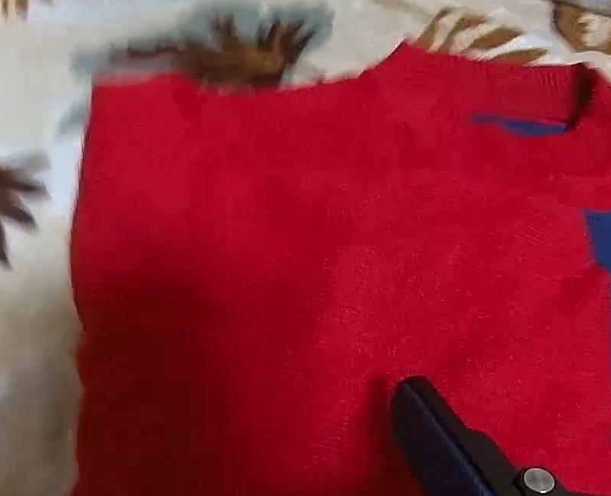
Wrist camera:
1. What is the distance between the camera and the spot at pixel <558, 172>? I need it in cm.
19 centimeters
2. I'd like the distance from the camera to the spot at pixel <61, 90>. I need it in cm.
21 centimeters
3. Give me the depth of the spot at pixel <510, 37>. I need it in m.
0.26 meters
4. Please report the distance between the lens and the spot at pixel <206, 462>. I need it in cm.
11 centimeters
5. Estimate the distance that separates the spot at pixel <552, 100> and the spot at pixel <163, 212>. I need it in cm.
21 centimeters
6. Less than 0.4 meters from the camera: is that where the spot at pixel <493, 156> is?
yep
